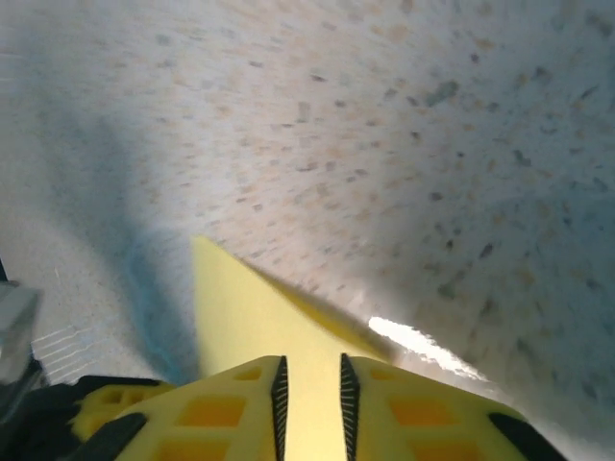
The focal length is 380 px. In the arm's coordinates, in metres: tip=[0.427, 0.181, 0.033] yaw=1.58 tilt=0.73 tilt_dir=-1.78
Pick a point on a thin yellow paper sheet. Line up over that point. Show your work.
Thin yellow paper sheet: at (251, 319)
Going straight down, the gripper lands at: (365, 334)
Gap right in the picture ≈ -0.053 m
Gap up in the picture ≈ -0.015 m (measured in the arm's xy plane; from this camera angle, the point appears above the landing spot)
Picture right, in the arm's axes = (cos(yaw), sin(yaw)) = (cos(1.58), sin(1.58)) = (-0.009, 1.000)
Picture up, in the arm's axes = (-sin(yaw), cos(yaw)) = (-1.000, -0.009)
Move = gap right × picture right + gap up × picture up = -0.053 × (-0.009, 1.000) + (-0.015) × (-1.000, -0.009) = (0.015, -0.053) m
New position = tip + move = (0.427, 0.181) + (0.015, -0.053) = (0.442, 0.128) m
Distance to move = √(0.015² + (-0.053)²) = 0.055 m
Lined up before the move (within 0.02 m)? 0.055 ≥ 0.02, so no
